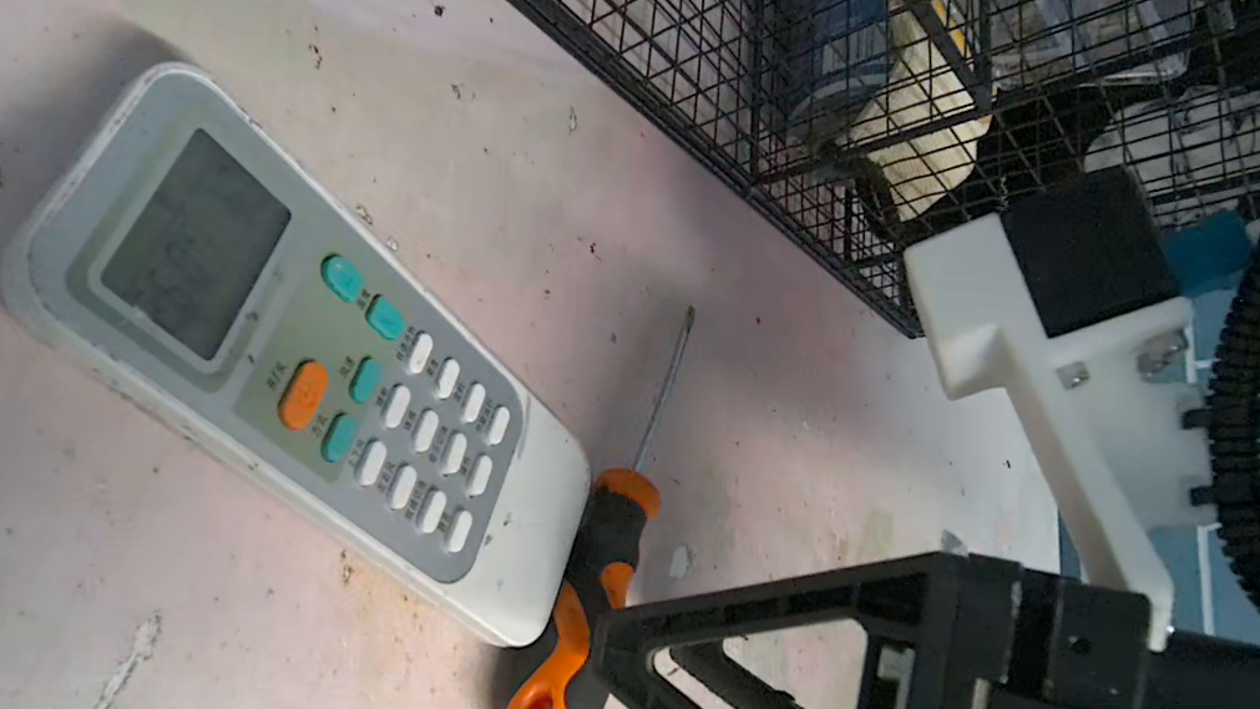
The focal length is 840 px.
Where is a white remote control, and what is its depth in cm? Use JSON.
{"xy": [187, 269], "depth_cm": 14.8}
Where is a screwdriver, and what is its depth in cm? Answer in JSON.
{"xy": [552, 694], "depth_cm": 20.3}
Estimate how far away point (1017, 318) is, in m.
0.160
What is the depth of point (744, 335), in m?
0.324
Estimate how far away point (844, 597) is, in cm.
15.5
